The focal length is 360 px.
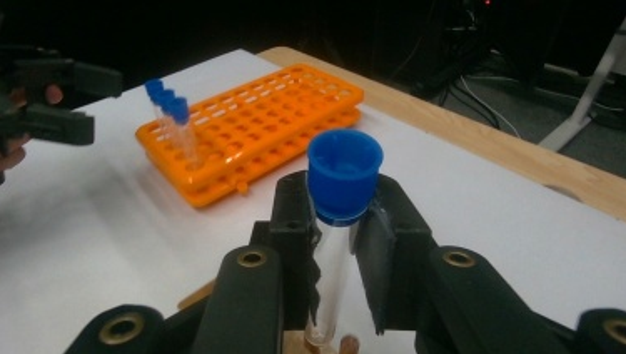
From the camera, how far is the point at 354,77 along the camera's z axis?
612 millimetres

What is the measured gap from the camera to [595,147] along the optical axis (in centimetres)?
144.3

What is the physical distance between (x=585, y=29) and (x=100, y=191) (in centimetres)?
215.3

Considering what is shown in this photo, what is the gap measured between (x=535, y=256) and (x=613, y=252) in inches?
2.55

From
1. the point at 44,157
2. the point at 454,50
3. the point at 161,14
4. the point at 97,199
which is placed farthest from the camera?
the point at 454,50

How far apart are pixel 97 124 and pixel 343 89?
1.109 ft

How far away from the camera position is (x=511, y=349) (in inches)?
1.81

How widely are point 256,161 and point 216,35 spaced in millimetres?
1107

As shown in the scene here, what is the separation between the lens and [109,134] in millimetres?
468

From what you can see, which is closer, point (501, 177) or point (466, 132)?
point (501, 177)

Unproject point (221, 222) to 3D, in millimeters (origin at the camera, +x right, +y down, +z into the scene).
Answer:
(-89, 44, 345)

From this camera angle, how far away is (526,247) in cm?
31.6

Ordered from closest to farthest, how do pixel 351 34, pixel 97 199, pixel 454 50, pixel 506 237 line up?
pixel 506 237 < pixel 97 199 < pixel 351 34 < pixel 454 50

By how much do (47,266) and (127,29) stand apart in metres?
0.955

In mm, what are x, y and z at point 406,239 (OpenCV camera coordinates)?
(18, 12, 70)

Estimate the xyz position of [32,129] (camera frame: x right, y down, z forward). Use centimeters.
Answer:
(-18.8, -3.2, 23.4)

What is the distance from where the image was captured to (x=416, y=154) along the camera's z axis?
0.419m

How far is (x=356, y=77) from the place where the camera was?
2.007ft

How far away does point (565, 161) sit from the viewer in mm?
436

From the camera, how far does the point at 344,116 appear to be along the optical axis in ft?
1.448

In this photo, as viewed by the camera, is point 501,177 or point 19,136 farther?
point 501,177

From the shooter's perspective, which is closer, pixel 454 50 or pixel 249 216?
pixel 249 216

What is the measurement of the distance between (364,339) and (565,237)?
0.205m
